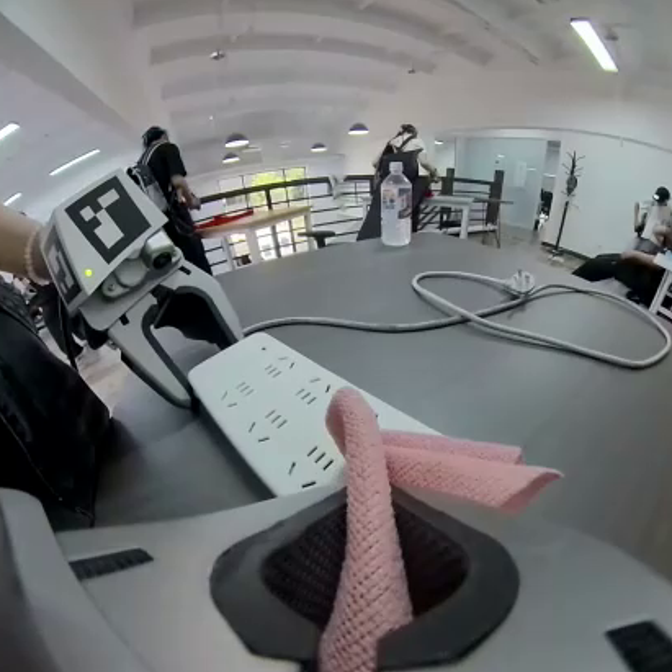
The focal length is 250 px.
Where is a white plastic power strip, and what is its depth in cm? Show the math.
Position in the image: (262, 389)
Edges: (236, 446), (329, 373)
Apparent size = sqrt((329 - 236)^2 + (446 - 373)^2) = 118 px
Real size: about 8.3 cm
Depth = focal length * real size / apparent size = 250 * 8.3 / 118 = 17.6 cm
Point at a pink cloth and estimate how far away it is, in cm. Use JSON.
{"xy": [476, 471], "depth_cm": 11.1}
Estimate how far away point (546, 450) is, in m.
0.153
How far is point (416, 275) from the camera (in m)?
0.406
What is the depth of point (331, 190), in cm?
268.1
